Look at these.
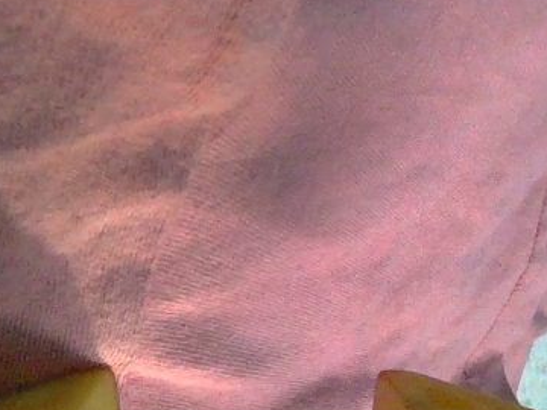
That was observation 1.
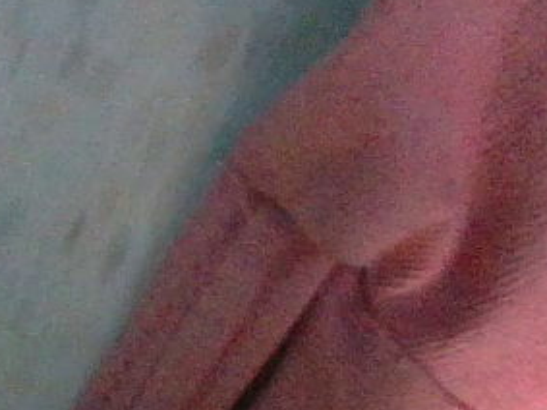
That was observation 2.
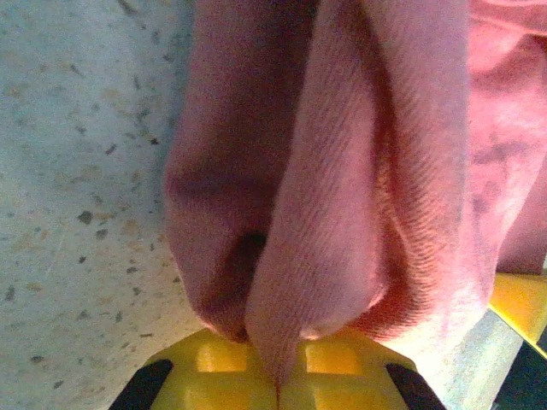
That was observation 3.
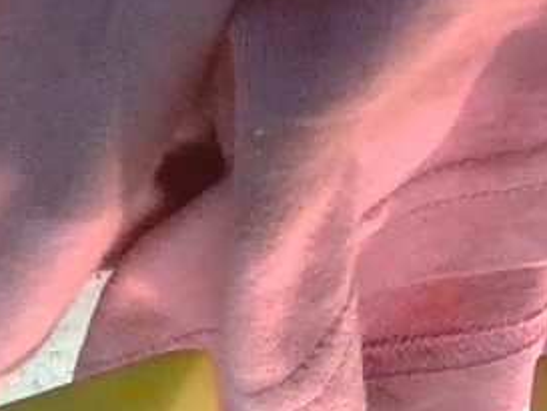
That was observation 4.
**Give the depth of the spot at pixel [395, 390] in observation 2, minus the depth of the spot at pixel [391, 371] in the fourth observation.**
-0.074 meters

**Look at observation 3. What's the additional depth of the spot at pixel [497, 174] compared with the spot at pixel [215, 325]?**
0.050 meters

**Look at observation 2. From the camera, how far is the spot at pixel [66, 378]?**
0.077 meters

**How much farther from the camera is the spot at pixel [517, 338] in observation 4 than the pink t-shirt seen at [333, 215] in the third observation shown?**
0.081 meters

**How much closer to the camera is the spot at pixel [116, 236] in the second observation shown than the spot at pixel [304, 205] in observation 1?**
0.036 meters

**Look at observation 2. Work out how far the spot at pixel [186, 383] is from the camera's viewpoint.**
0.077 meters

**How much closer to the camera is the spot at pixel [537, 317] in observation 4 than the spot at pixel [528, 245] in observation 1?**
0.063 meters

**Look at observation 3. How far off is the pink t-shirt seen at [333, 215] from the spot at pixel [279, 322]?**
0.025 meters

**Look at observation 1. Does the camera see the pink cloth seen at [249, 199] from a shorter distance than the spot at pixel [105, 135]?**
No

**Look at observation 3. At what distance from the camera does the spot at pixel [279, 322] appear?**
0.068 meters

